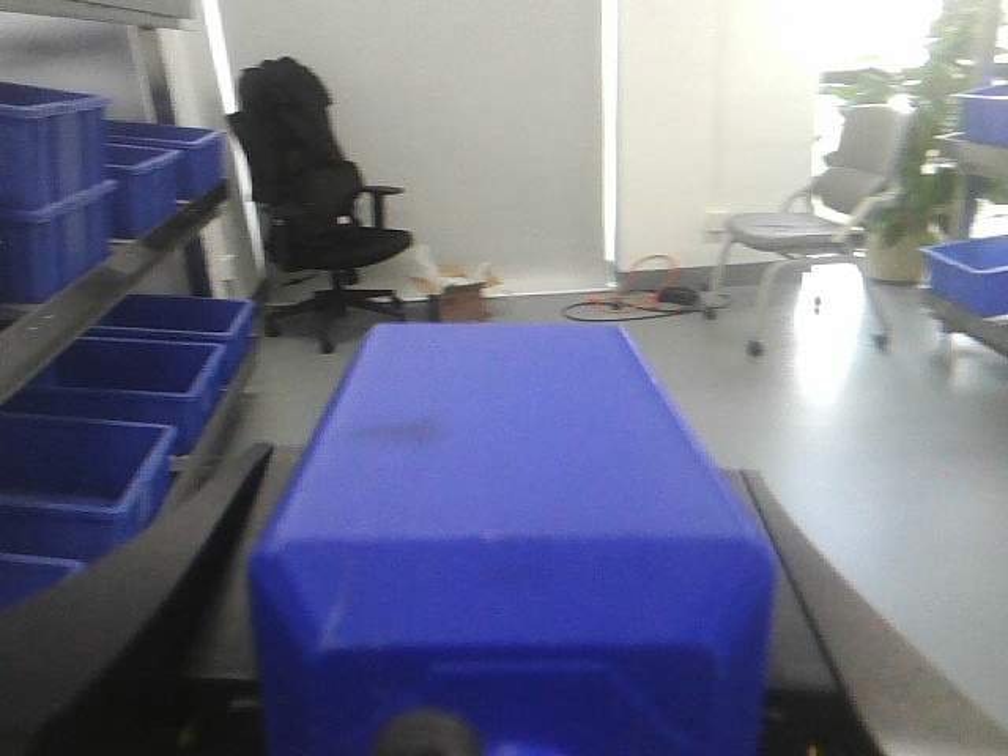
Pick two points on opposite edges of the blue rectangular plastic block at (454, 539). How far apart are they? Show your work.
Actual span ≈ 4.5 cm
Endpoints: (260, 539), (766, 539)
Span in the image = 766 - 260 = 506 px
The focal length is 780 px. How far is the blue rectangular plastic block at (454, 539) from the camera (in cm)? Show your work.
Distance from the camera = focal length · actual span / span in the image = 780 · 4.5 / 506 = 6.9 cm
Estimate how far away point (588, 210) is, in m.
3.497
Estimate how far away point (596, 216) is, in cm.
350.7
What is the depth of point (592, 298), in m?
3.483
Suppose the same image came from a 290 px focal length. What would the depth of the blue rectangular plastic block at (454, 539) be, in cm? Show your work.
Distance from the camera = focal length · actual span / span in the image = 290 · 4.5 / 506 = 2.6 cm
